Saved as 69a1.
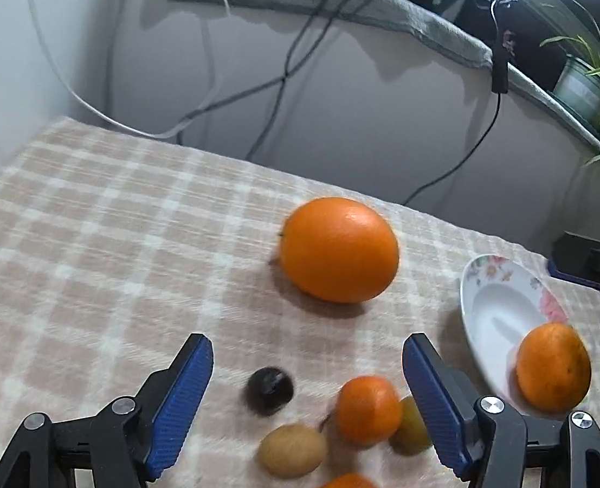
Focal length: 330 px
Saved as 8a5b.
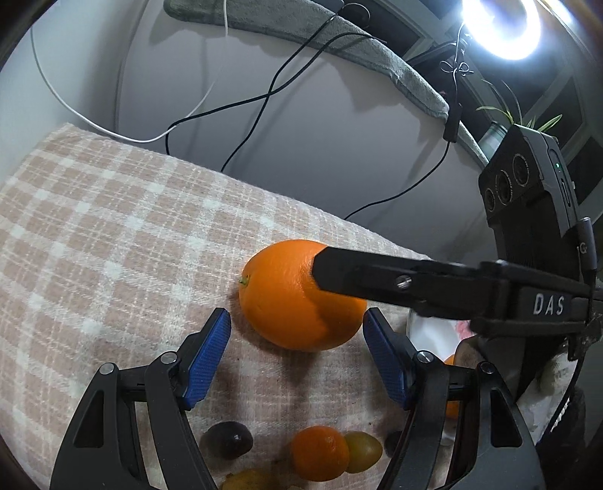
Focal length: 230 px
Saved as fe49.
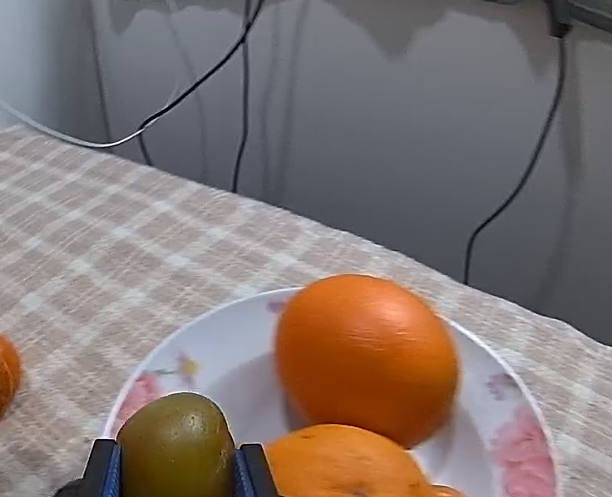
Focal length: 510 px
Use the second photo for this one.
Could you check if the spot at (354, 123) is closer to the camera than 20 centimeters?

no

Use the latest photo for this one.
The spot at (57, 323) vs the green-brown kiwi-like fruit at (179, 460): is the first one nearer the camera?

no

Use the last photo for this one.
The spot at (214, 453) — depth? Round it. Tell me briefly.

Looks like 11 centimeters.

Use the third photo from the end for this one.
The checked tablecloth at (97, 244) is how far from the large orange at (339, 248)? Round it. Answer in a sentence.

My estimate is 15 centimeters.

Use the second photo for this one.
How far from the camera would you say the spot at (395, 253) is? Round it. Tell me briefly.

Approximately 28 centimeters.

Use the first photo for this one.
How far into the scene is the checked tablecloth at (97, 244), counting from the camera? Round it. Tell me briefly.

Close to 18 centimeters.

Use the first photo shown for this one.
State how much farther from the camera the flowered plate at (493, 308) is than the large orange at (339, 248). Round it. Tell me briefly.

Around 8 centimeters, I think.

